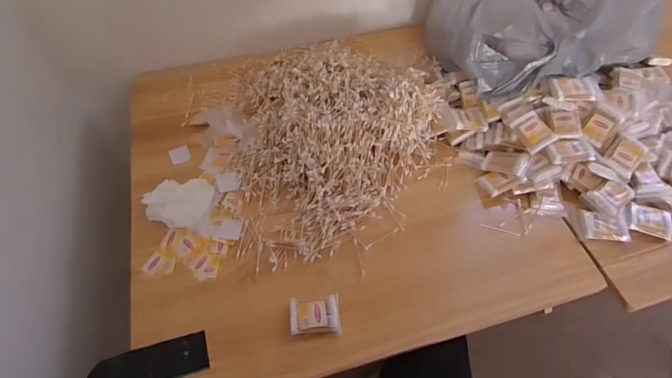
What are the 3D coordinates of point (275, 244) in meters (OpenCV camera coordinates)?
(-0.109, 0.101, 0.715)

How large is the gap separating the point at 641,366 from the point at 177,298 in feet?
4.184

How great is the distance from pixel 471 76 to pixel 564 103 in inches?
7.42

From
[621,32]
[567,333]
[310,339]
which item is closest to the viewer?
[310,339]

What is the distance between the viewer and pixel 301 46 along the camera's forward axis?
1.013 m

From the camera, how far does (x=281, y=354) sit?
618mm

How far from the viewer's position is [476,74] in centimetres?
81.0

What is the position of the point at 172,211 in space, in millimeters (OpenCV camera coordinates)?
(-304, 41, 736)

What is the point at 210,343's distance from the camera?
2.049ft

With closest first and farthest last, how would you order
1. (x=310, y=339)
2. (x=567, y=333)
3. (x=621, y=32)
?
(x=310, y=339) < (x=621, y=32) < (x=567, y=333)

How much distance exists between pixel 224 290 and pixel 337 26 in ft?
2.317

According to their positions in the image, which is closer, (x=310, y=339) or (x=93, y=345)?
(x=310, y=339)

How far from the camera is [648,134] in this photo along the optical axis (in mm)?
800

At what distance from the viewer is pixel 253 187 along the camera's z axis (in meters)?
0.779

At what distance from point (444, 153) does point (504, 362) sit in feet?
2.373

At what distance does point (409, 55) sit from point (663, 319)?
1.084 meters

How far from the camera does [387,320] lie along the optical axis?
2.150 feet

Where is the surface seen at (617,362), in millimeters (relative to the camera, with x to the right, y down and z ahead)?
(813, 500, 1141)

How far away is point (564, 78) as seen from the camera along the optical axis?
80.3 centimetres

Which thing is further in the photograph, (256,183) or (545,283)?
(256,183)

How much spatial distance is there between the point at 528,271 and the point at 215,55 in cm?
78.4

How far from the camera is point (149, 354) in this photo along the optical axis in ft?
2.012

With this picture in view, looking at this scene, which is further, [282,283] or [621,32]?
[621,32]
